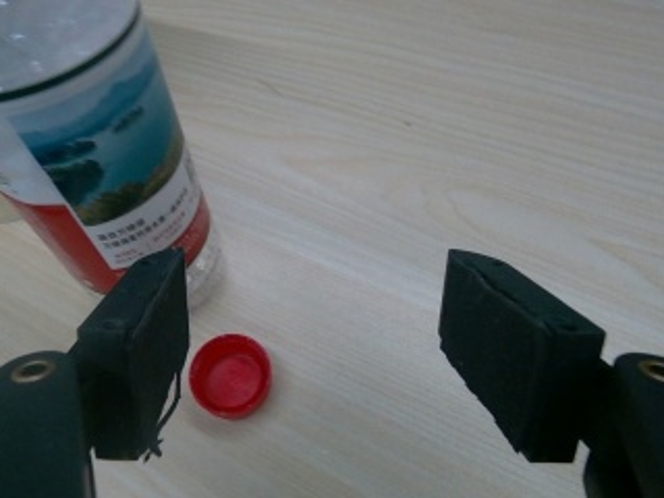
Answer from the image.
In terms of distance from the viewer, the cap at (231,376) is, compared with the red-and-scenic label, farther.
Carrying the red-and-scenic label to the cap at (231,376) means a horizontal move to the right in the frame.
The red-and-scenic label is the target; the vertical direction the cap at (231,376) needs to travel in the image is up.
